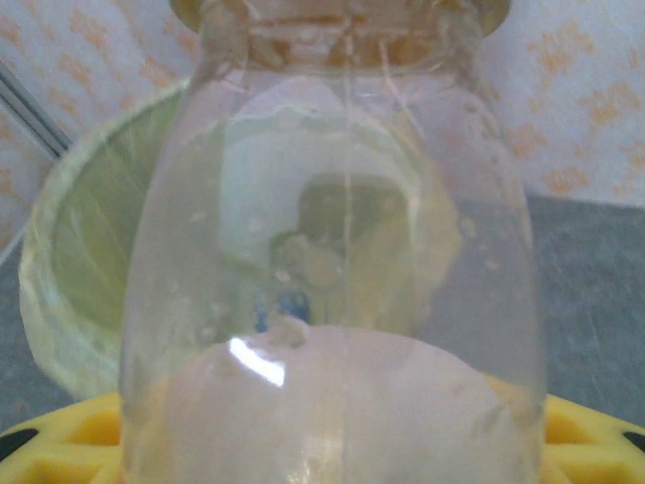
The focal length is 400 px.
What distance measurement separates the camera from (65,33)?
0.533m

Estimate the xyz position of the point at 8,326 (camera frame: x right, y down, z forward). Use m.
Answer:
(-0.442, 0.121, 0.542)

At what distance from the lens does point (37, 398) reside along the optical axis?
1.583ft

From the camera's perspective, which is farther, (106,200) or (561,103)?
(561,103)

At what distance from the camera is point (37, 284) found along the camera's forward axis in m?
0.228

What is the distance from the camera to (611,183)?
517 mm

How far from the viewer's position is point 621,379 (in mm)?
425

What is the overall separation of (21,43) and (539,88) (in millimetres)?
702

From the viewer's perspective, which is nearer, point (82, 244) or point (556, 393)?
point (82, 244)

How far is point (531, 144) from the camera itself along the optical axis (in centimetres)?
49.8

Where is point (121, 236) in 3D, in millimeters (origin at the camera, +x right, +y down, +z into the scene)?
(-165, -2, 315)

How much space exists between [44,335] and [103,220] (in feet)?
0.354

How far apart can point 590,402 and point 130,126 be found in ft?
1.712

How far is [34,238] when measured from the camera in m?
0.246

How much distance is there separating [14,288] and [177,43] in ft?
1.400

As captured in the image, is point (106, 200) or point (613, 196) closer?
point (106, 200)

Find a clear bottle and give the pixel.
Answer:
[334,253]

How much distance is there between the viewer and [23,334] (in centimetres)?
53.2
